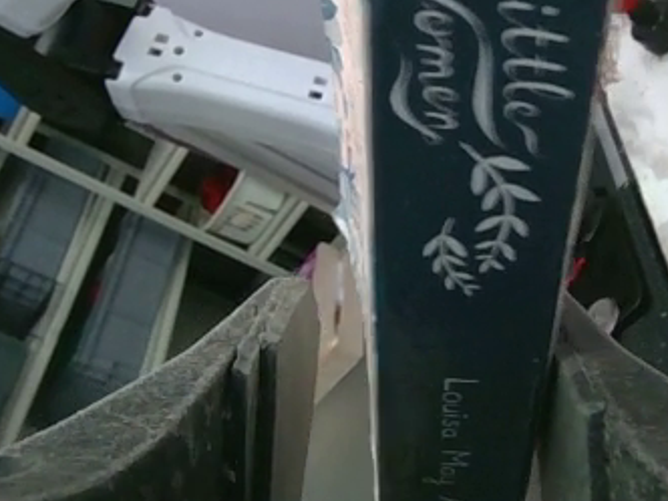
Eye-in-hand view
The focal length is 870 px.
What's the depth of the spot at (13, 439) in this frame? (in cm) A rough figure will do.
about 232 centimetres

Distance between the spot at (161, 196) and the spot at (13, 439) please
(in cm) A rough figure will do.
about 90 centimetres

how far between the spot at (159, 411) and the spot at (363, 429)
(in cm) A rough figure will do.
about 70 centimetres

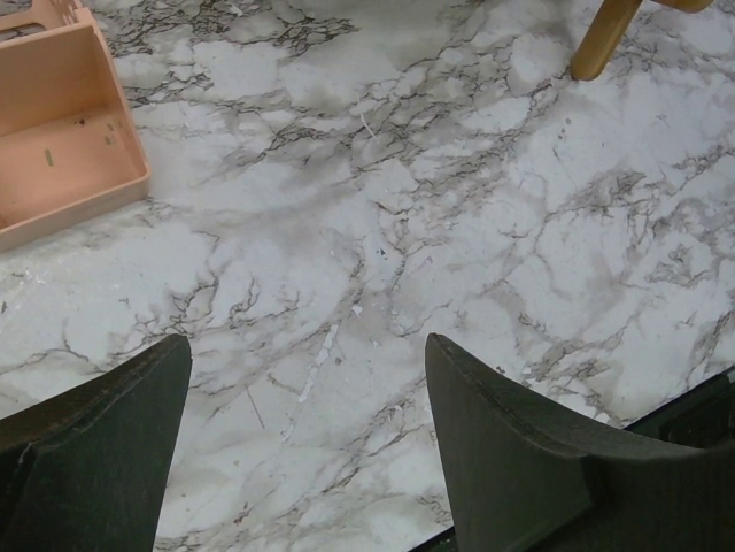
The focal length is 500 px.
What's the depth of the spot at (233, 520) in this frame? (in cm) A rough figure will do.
about 31 centimetres

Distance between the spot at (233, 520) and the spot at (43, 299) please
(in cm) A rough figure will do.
about 18 centimetres

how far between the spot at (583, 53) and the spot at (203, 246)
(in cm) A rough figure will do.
about 37 centimetres

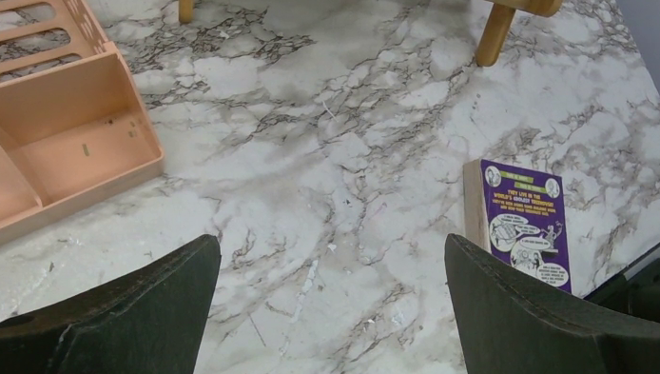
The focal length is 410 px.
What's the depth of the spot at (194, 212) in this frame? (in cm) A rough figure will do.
about 35 centimetres

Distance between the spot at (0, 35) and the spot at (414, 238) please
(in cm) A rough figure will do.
about 39 centimetres

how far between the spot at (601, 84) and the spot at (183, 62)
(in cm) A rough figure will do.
about 57 centimetres

